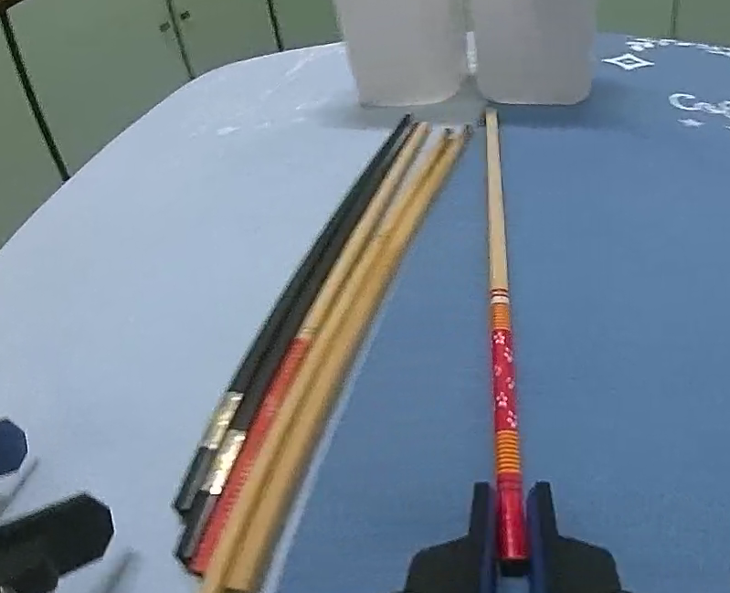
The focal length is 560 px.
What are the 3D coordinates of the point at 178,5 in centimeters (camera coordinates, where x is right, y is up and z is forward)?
(-61.3, 87.5, 147.3)

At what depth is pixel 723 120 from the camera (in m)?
0.240

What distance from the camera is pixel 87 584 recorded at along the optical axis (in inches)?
5.24

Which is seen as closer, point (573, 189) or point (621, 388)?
point (621, 388)

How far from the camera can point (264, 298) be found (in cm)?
20.6

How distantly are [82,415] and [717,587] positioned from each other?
0.206 metres

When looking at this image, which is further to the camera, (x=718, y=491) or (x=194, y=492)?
(x=194, y=492)

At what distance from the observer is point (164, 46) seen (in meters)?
1.487

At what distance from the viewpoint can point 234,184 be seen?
0.951 ft

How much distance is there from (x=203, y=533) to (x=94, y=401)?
0.282 ft

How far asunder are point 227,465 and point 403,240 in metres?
0.102

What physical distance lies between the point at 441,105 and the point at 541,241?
0.484ft

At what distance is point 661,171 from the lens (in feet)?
0.697

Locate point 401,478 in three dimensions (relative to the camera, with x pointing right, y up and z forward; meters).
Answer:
(0.008, -0.045, 0.134)

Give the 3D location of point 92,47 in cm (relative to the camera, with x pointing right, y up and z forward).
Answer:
(-78.7, 68.3, 130.5)

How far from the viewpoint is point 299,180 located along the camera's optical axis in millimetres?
273

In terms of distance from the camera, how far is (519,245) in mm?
193

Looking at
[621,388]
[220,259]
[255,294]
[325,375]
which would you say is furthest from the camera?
[220,259]

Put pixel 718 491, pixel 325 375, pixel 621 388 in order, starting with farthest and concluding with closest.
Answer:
pixel 325 375
pixel 621 388
pixel 718 491

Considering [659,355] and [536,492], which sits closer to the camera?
[536,492]

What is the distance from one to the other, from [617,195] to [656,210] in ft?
0.059

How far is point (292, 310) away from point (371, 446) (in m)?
0.064

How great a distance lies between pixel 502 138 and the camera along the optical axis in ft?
0.851
